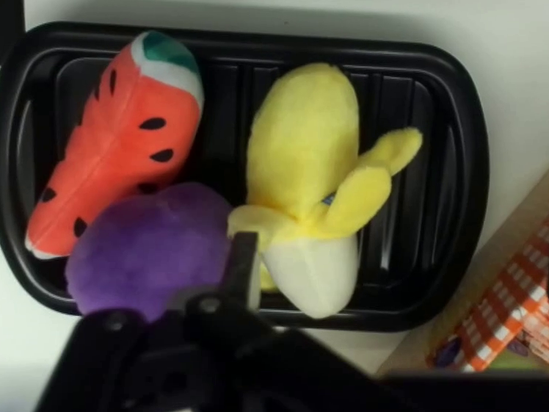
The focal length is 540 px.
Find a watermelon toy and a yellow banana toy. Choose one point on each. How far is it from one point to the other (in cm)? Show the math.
Watermelon toy: at (133, 144), depth ≈ 24.5 cm
Yellow banana toy: at (306, 144), depth ≈ 24.3 cm
Difference in the image plane ≈ 7.8 cm
Depth difference = 24.5 − 24.3 = 0.2 cm
Straight-line distance = √(difference in the image plane² + depth difference²) = √(7.8² + 0.2²) = 7.8 cm
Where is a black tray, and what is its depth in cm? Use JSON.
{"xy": [475, 136], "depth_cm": 26.9}
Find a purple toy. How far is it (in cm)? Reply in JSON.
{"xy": [148, 246], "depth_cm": 23.5}
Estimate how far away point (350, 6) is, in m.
0.29
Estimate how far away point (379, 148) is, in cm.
26.2
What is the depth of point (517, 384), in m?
0.09
